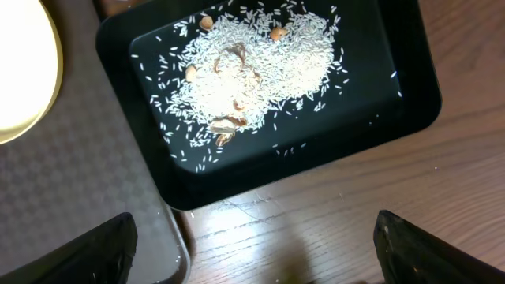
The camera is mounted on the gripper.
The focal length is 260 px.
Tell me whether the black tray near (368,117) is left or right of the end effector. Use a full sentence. The side of the gripper that the black tray near (368,117) is on is the right.
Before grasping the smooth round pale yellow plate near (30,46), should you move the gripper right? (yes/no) no
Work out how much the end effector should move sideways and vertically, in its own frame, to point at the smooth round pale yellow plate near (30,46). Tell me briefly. Shift 22.1 centimeters left and 5.1 centimeters up.
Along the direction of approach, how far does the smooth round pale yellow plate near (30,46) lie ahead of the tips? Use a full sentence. The forward offset of the smooth round pale yellow plate near (30,46) from the gripper's fingertips along the approach axis is 19.6 centimeters.
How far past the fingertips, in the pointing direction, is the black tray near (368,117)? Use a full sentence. In the gripper's forward direction, the gap from the tips to the black tray near (368,117) measures 18.1 centimeters.
